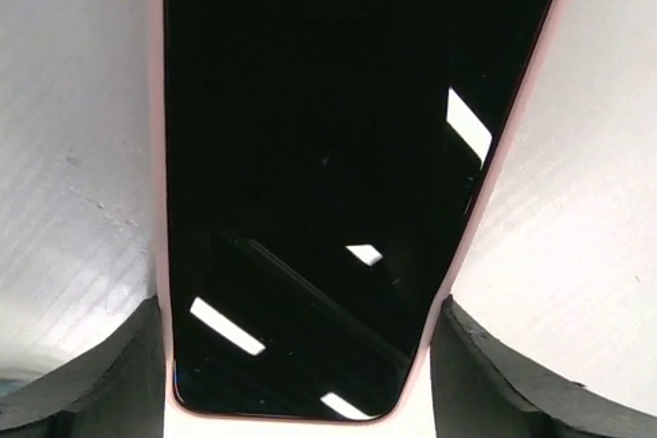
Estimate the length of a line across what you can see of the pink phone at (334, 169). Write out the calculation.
Actual size ≈ 7.8 cm
Edges: (157, 169), (497, 169)
Size in the image = 497 - 157 = 340 px
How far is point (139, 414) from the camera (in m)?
0.102
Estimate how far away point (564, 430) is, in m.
0.063
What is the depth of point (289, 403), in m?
0.162
